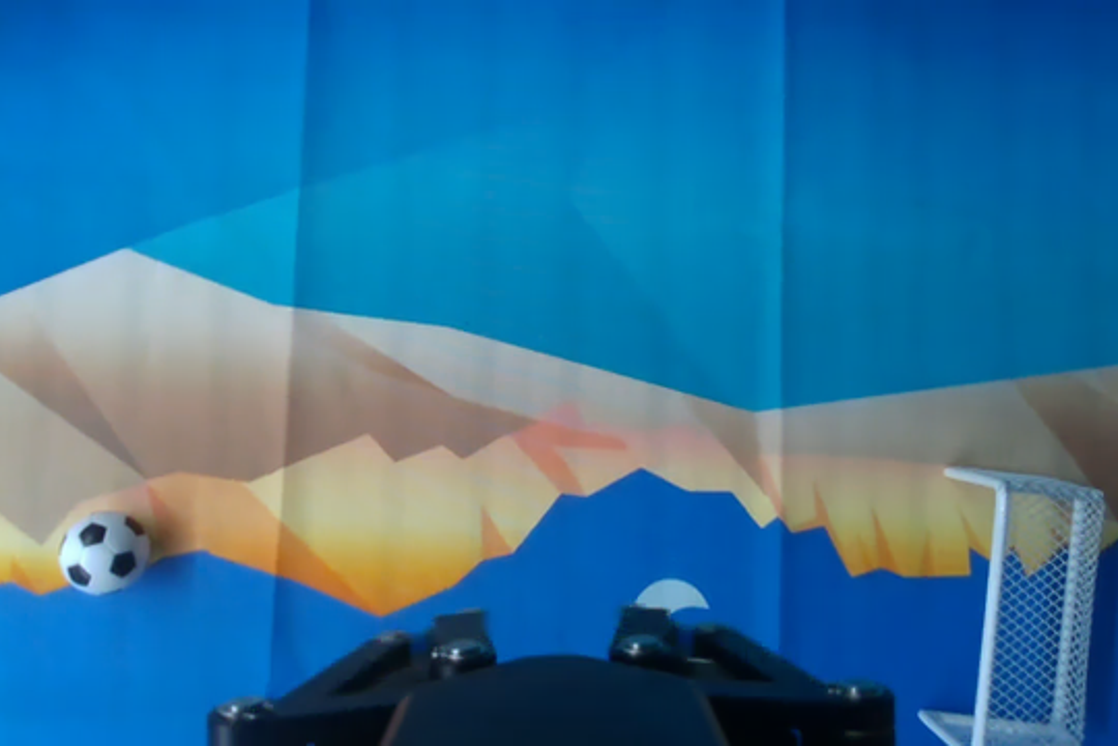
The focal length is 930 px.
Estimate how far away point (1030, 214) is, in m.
0.44
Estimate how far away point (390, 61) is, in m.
0.44
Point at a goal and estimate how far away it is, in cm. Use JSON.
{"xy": [1048, 508], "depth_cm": 43.0}
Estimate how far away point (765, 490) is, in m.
0.43
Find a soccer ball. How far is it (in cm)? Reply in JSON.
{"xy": [104, 541], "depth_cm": 39.8}
